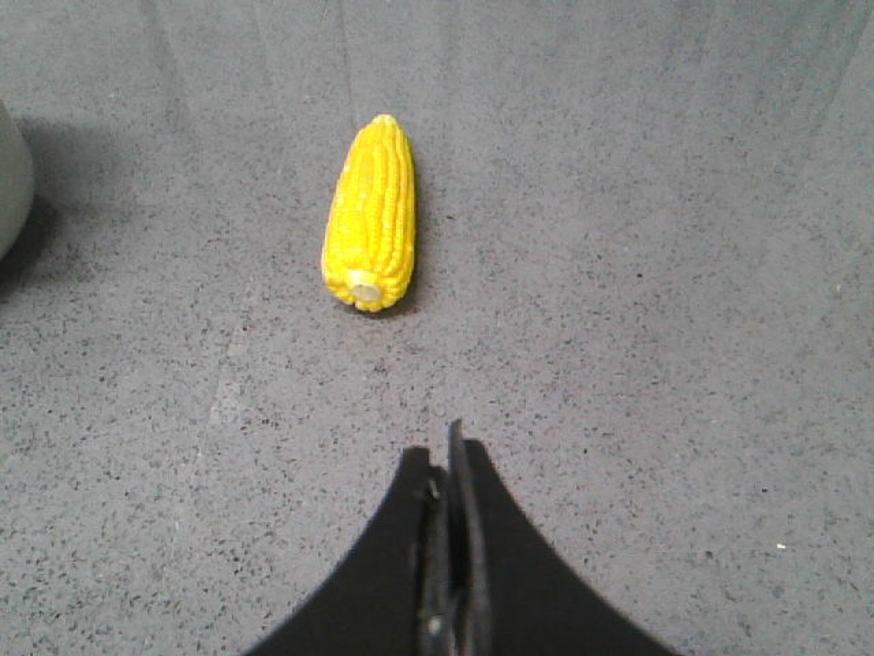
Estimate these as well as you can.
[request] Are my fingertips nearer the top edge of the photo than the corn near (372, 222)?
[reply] no
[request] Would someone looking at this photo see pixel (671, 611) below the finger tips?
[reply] yes
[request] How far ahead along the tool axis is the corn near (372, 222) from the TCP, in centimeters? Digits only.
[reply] 27.0
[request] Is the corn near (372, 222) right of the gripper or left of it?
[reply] left
